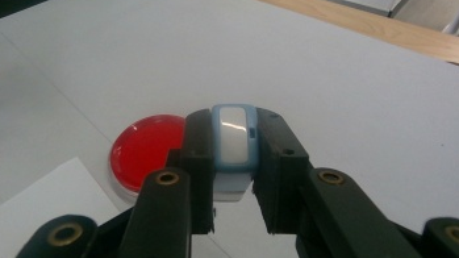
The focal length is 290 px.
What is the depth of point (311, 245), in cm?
6.9
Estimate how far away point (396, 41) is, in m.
0.36
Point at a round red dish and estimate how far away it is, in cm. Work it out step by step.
Pixel: (153, 136)
Edge pixels: (116, 176), (176, 116)
Apparent span = √((176 - 116)² + (176 - 116)²) = 85 px
True span ≈ 7.0 cm
Distance from the camera = focal length × true span / apparent span = 290 × 7.0 / 85 = 23.9 cm
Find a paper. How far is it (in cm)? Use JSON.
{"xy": [66, 192], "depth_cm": 22.3}
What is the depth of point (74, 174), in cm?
23.5
